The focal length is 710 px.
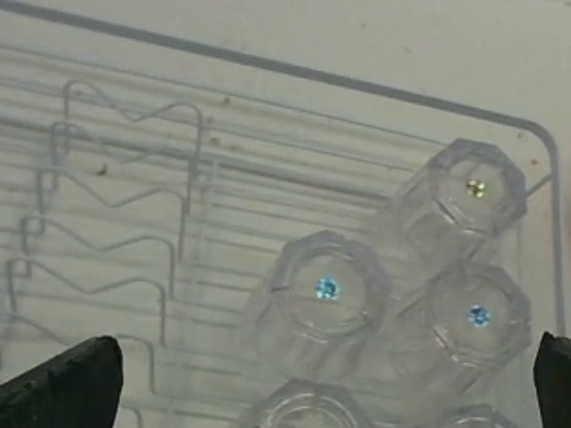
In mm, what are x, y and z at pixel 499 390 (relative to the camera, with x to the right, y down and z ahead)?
(150, 124, 475)

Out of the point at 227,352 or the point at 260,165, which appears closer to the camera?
the point at 227,352

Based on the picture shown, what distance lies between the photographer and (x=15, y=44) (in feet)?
1.802

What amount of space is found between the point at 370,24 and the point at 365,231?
201mm

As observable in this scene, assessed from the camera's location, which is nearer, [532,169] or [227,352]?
[227,352]

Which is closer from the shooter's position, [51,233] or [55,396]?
[55,396]

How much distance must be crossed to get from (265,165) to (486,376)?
23.7 cm

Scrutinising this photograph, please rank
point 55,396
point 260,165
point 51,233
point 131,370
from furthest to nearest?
point 260,165
point 51,233
point 131,370
point 55,396

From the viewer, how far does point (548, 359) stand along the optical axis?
13.2 cm

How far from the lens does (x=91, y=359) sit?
0.444 ft

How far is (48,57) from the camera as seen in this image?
1.786 feet

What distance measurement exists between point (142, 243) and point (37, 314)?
0.263 ft

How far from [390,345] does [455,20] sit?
0.320 m

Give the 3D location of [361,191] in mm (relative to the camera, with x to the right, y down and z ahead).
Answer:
(58, -17, 536)

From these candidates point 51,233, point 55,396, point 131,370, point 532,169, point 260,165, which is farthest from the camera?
point 532,169

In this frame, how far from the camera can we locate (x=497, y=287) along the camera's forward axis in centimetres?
39.2

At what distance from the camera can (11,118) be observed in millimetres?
519

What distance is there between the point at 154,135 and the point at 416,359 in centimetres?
25.6

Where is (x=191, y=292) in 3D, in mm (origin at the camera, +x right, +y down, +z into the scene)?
(-62, 53, 477)

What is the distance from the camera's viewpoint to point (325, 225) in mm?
517

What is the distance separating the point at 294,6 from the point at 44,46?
0.202 meters

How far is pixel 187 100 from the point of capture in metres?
0.551

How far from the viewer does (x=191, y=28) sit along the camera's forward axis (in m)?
0.585
